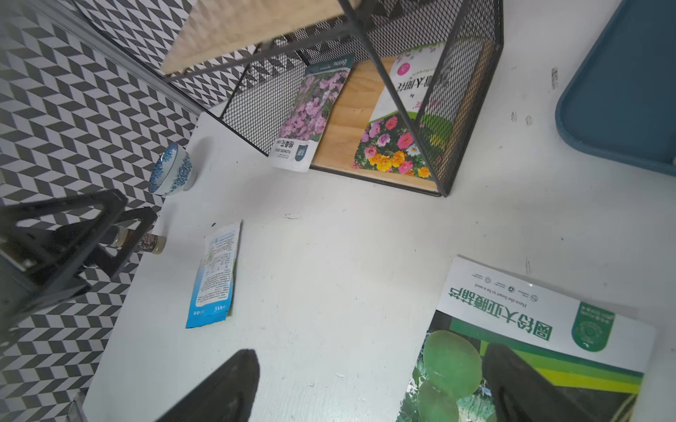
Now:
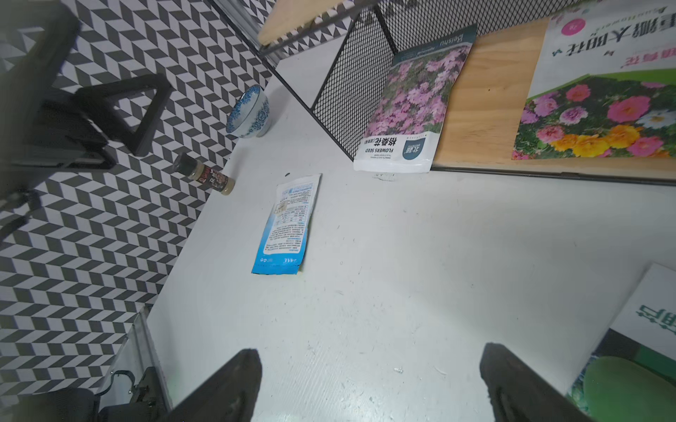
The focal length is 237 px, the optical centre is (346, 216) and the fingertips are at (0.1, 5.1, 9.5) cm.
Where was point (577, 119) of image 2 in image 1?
[384, 142]
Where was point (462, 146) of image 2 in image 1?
[330, 153]
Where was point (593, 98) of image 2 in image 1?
[395, 129]
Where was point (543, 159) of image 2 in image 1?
[365, 169]
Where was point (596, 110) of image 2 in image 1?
[394, 138]
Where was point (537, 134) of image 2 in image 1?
[365, 151]
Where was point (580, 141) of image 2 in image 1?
[381, 159]
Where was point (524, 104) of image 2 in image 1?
[366, 126]
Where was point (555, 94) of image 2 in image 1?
[381, 121]
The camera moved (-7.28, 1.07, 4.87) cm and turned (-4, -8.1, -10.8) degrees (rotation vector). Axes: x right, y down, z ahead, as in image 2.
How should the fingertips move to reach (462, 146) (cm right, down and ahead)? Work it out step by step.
Same point in image 1: (330, 153)
Lens distortion: small
With the camera's turn undone = (330, 153) rotated by (4, 8.1, 10.8) degrees = (377, 136)
Parallax in x = 377 − 462 = -85 px
Pixels from centre = 377 − 346 = 31 px
Depth = (focal length × move right − pixels from centre × move ahead) / parallax = (237 × (-7.28) − 31 × 4.87) / (-85) = (-1725.36 − 150.97) / (-85) = -1876.33 / (-85) = 22.1 cm
Right of the camera ≈ 10.8 cm
Down from the camera ≈ -6.1 cm
From the fingertips = (right, down, depth) − fingertips = (10.8, -6.1, 22.1) − (0.1, 5.1, 9.5) = (10.7, -11.2, 12.6) cm
If I closed now, would that point be between the fingertips? no
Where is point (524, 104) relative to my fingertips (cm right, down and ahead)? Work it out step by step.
Same point in image 1: (366, 126)
Lens distortion: small
With the camera's turn undone = (366, 126) rotated by (4, 8.1, 10.8) degrees = (421, 113)
Parallax in x = 421 − 524 = -103 px
Pixels from centre = 421 − 346 = 75 px
Depth = (focal length × move right − pixels from centre × move ahead) / parallax = (237 × (-7.28) − 75 × 4.87) / (-103) = (-1725.36 − 365.25) / (-103) = -2090.61 / (-103) = 20.3 cm
Right of the camera ≈ 15.2 cm
Down from the camera ≈ -9.1 cm
From the fingertips = (right, down, depth) − fingertips = (15.2, -9.1, 20.3) − (0.1, 5.1, 9.5) = (15.1, -14.2, 10.8) cm
If I closed now, would that point be between the fingertips? no
